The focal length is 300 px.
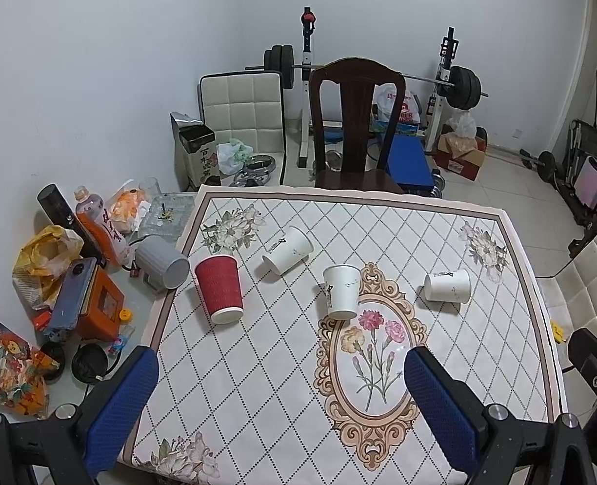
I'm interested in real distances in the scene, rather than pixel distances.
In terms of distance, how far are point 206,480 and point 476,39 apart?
2.770m

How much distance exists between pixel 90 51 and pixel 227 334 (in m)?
0.788

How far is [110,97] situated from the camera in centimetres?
65.6

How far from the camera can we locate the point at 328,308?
1.732 ft

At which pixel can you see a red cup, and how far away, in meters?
[220,288], 0.512 meters

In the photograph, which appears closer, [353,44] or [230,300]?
[230,300]

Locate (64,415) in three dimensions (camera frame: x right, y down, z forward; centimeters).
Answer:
(-6.9, 5.1, 5.7)

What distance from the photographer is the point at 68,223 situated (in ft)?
1.589

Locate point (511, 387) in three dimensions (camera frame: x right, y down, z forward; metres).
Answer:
(0.431, 0.277, 0.430)

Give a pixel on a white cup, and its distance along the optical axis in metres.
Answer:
[288, 251], 0.583 metres

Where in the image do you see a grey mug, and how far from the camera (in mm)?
(162, 262), 540 mm

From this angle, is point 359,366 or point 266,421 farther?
point 359,366

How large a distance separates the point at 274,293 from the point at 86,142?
612 mm

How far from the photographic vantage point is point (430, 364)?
0.321 feet

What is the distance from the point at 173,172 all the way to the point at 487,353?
1212 millimetres

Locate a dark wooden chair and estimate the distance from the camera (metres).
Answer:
(356, 125), 1.228 metres

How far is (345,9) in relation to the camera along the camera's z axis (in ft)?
5.259

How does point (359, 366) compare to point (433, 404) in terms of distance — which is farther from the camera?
point (359, 366)

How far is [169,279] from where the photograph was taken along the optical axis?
1.814 feet

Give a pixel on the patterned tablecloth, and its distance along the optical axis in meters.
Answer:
(278, 406), 0.438 meters

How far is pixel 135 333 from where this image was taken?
1.701 ft

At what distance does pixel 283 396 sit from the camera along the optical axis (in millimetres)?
450
